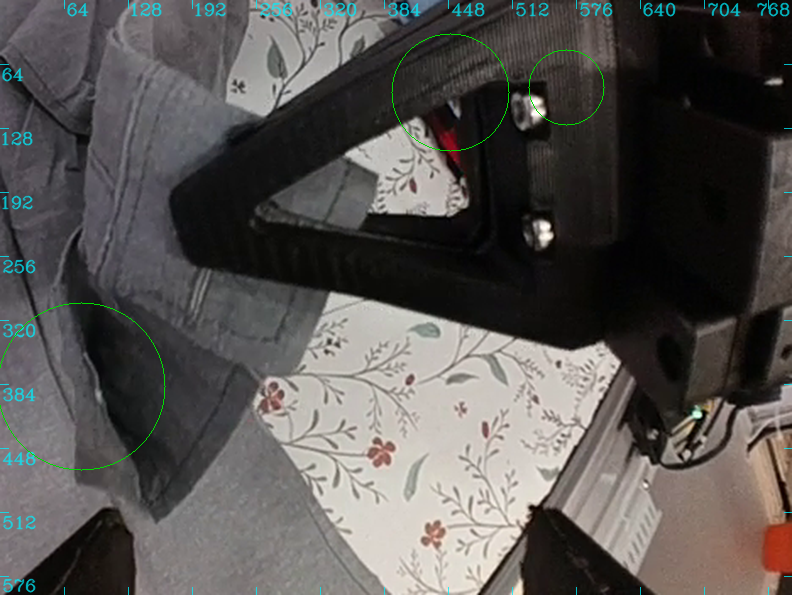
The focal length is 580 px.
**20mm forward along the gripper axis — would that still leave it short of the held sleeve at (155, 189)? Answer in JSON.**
{"estimate": true}

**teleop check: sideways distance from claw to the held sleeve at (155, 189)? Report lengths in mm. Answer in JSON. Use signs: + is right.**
{"right_mm": -32}

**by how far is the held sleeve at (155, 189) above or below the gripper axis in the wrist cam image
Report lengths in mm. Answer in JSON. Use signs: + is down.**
{"down_mm": -52}

